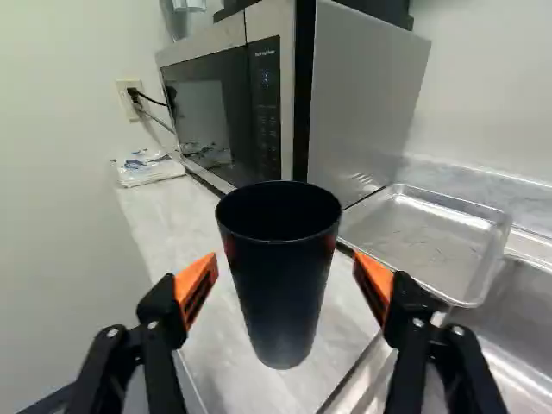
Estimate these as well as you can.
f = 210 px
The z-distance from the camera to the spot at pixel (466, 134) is 44.0 cm.
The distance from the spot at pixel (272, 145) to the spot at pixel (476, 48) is 46.4 cm.
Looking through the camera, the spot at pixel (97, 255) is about 68.4 cm away.
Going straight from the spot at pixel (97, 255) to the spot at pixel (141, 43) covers 67.3 cm.
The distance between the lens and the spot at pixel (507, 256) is 33.0 cm.
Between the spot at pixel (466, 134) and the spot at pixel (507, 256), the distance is 27.2 cm.
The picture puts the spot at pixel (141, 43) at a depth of 55.0 cm.
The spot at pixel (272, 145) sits 28.4 cm from the camera.
